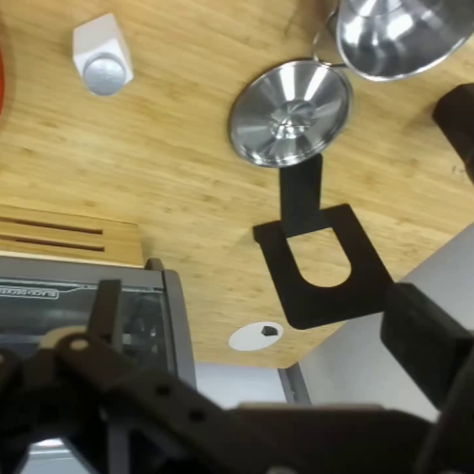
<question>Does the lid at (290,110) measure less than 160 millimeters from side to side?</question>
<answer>yep</answer>
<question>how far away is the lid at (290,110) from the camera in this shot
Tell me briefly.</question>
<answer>From the lens, the lid at (290,110) is about 475 millimeters away.</answer>
